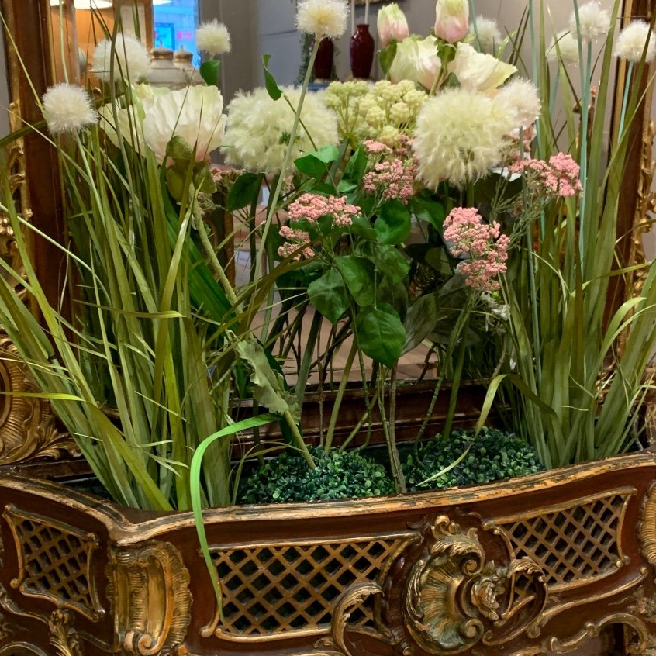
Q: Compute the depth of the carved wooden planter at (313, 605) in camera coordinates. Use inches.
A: Approximately 74.6 inches.
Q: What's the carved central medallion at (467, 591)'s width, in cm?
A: Approximately 18.8 centimetres.
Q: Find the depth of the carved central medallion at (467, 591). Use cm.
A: Approximately 185.0 centimetres.
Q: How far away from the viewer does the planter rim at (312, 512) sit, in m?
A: Approximately 1.788 metres.
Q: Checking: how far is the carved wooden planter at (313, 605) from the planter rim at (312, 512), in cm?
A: Approximately 16.9 centimetres.
